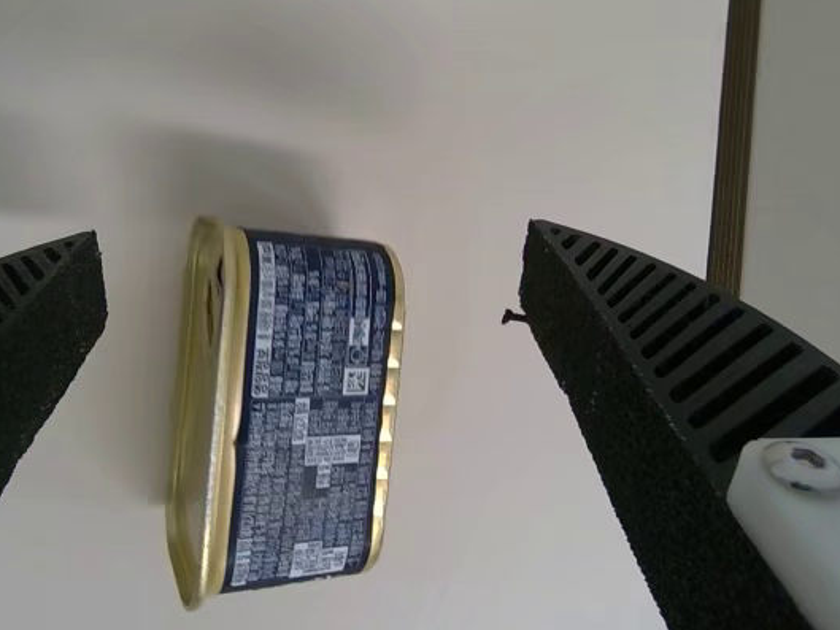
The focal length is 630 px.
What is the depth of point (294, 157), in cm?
20.2
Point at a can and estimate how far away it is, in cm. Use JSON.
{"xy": [292, 318], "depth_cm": 14.6}
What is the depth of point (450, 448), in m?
0.228
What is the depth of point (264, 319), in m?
0.144
